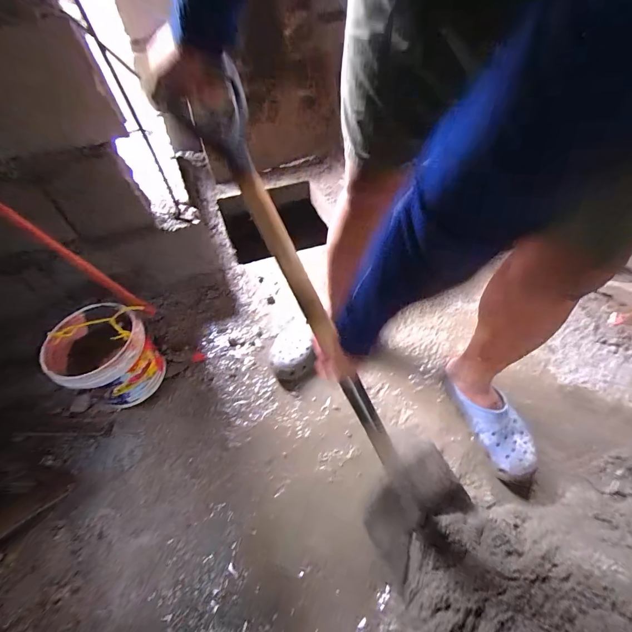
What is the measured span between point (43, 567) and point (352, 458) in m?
0.644

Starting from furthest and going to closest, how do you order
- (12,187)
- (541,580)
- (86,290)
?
(86,290) > (12,187) > (541,580)

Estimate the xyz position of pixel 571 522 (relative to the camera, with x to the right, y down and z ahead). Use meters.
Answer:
(0.483, 0.390, 0.617)

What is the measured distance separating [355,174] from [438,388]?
57.2cm

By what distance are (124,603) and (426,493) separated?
598 mm

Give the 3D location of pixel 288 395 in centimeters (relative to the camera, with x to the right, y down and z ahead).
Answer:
(-7.1, 20.5, 83.9)

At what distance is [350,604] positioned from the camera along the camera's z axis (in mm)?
601

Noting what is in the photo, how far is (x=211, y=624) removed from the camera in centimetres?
57.7

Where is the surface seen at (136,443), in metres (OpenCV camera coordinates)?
(-0.424, 0.301, 0.769)

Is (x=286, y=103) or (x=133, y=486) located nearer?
(x=133, y=486)

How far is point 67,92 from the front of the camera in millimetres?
560

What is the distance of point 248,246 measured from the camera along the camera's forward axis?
1.352 m

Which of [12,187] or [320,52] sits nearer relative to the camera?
[12,187]

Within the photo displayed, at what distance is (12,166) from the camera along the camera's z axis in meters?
0.725

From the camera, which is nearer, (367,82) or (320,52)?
(367,82)

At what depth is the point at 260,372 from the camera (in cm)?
87.5

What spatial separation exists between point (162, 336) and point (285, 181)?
0.942m

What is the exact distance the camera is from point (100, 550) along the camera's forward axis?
25.72 inches

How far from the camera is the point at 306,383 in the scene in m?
0.856

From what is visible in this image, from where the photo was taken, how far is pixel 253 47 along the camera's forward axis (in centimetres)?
120.8

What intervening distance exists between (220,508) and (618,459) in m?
0.876

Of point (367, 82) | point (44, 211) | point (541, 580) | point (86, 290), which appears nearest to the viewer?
point (367, 82)

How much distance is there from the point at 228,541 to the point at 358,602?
0.268 meters
